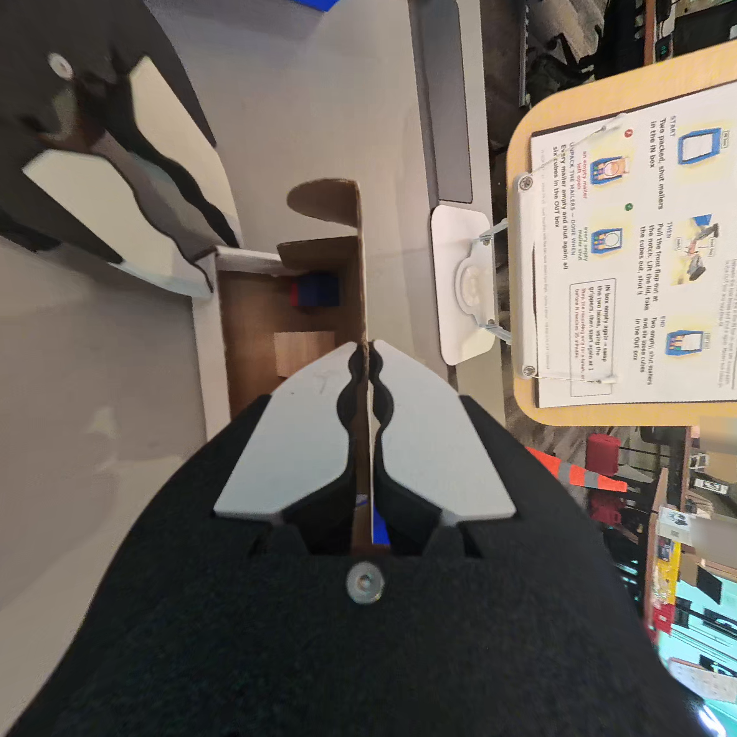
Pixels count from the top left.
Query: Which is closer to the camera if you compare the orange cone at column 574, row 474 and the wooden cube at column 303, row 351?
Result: The wooden cube is nearer the lens.
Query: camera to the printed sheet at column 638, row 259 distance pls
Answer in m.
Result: I'd say 0.304 m.
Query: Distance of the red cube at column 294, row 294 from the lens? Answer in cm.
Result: It's 25.5 cm away.
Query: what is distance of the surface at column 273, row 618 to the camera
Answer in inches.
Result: Approximately 1.8 in.
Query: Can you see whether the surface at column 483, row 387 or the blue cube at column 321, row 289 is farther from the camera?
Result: The surface at column 483, row 387 is deeper.
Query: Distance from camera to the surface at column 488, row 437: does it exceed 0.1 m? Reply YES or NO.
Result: NO
